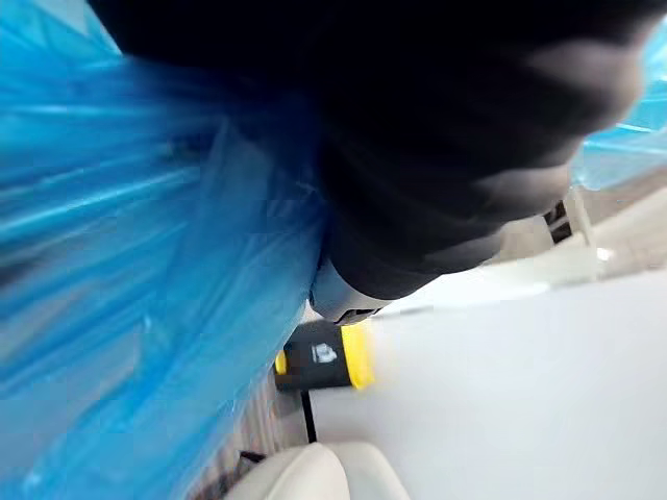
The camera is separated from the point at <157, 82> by 4 inches.
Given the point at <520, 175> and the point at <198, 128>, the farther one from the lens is the point at <198, 128>.
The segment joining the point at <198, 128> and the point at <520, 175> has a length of 4 inches.
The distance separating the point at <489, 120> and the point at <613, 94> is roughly 1 inch.
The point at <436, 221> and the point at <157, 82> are 4 inches apart.
